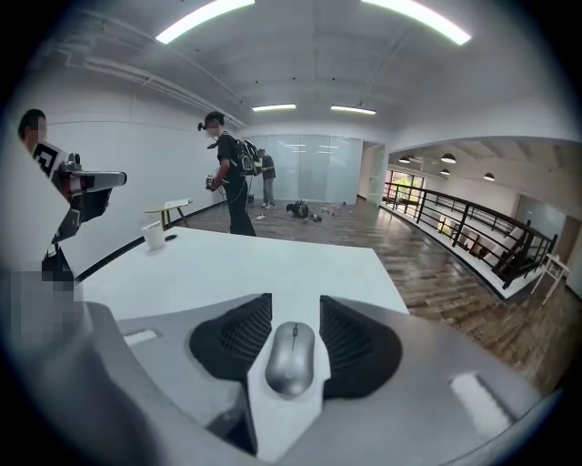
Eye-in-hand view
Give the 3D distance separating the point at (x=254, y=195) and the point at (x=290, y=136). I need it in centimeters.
My estimate is 236.0cm.
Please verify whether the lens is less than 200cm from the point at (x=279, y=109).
No
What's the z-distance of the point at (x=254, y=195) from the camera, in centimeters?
I'd estimate 467.4cm.
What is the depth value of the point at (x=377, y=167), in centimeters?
425.8cm.
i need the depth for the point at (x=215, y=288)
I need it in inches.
Its depth is about 9.6in.
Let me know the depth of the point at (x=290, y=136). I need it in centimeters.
Maybe 395.2cm.
